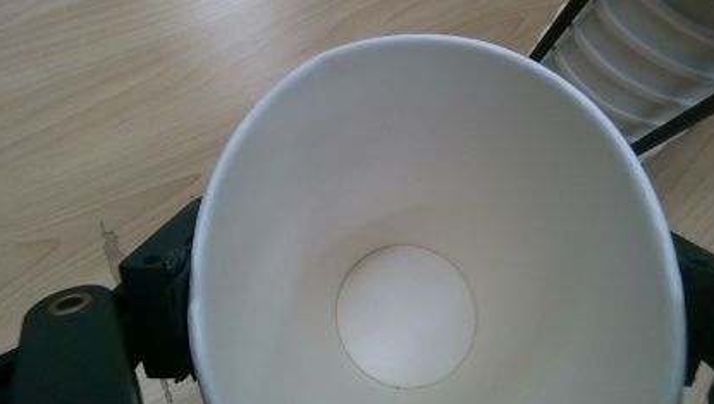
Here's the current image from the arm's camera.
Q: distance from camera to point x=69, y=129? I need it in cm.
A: 20.7cm
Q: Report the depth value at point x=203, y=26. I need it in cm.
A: 25.3cm
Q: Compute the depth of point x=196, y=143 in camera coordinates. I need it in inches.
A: 8.4in
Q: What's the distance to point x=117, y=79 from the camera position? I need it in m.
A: 0.226m
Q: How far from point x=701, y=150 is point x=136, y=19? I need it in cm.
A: 40.1cm
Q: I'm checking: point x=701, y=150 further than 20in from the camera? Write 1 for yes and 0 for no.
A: 0
